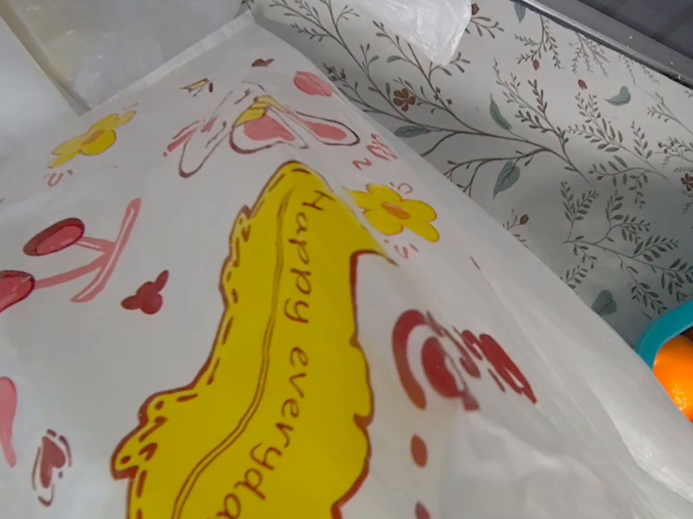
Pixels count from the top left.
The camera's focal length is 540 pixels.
What's the depth of point (541, 60) in this frame (cm)?
=> 41.3
is point (667, 331) nearer to camera compared to point (415, 12)
=> Yep
How far is point (640, 282) away from point (667, 331) (cm)?
=> 13.3
So is point (639, 248) further from the camera than 20 cm, would you say?
=> Yep
What distance separates point (157, 55) from the camera (cm)?
=> 34.1
